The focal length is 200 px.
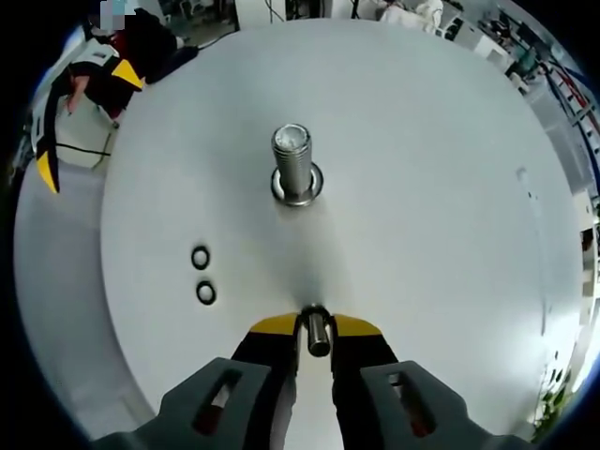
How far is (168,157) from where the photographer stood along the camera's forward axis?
0.526ft

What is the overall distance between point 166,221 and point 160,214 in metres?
0.012

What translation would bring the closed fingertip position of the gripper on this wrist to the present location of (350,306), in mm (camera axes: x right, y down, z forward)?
(27, -7, 9)

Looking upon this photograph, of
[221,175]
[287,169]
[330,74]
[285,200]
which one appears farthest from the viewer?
[330,74]

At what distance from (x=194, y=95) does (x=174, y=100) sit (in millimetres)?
34

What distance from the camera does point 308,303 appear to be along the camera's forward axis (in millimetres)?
134

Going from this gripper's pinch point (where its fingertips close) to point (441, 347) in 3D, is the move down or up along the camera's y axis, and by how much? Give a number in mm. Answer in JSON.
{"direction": "down", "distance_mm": 43}

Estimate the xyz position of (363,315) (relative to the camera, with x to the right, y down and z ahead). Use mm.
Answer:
(41, 62, 132)

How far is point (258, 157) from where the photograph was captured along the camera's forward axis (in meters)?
0.158

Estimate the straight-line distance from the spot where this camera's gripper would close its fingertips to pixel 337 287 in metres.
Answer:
0.030

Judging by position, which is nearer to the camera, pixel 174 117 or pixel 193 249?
pixel 193 249

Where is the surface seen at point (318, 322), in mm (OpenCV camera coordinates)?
(7, 57, 114)

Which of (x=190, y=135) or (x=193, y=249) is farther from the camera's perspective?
(x=190, y=135)

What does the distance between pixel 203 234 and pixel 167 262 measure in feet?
0.149

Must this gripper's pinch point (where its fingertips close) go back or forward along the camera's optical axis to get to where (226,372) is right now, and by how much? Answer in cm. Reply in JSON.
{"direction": "back", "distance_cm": 7.3}

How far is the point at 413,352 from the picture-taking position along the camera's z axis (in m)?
0.125

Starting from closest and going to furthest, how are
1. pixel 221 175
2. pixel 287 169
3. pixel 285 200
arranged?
pixel 287 169 → pixel 285 200 → pixel 221 175

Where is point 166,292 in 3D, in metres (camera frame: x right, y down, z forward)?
(-0.121, 0.054, 0.134)

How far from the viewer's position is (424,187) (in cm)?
15.3

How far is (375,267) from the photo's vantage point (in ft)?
0.458

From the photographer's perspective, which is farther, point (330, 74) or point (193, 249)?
point (330, 74)

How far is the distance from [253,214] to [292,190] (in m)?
0.041

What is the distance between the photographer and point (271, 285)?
13.7cm

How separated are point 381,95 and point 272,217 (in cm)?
18.3

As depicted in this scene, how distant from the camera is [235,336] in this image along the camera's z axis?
129 millimetres

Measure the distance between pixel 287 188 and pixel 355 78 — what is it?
7.10 inches

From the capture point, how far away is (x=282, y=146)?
0.278 ft
